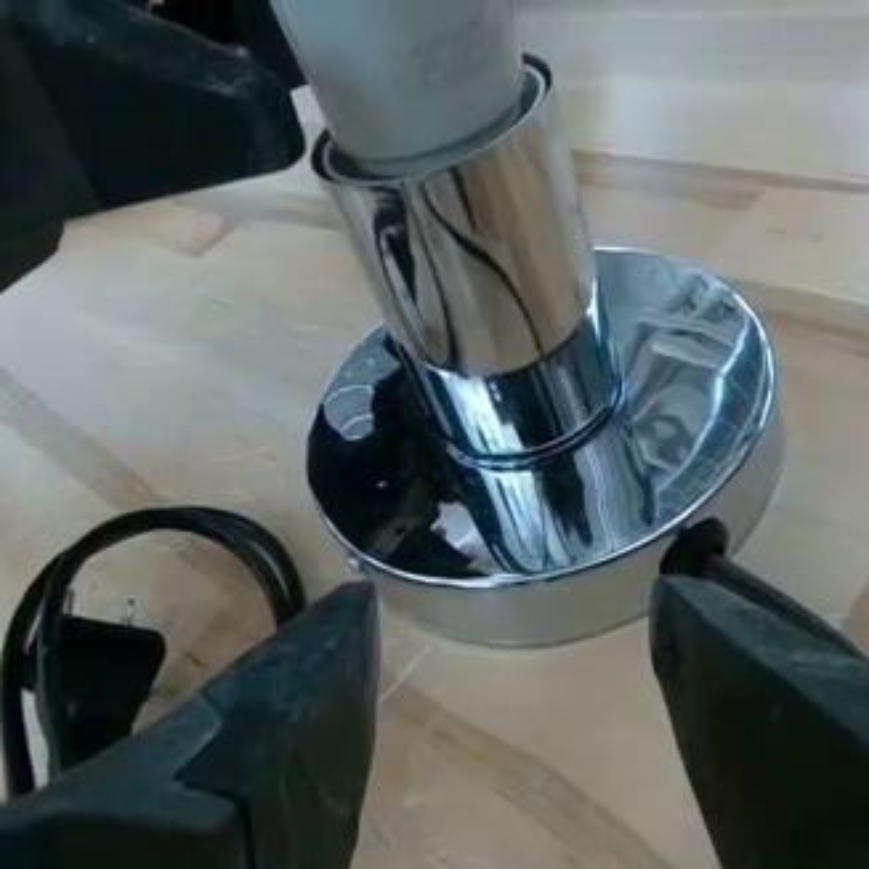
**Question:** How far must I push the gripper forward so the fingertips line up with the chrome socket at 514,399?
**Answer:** 0.044 metres

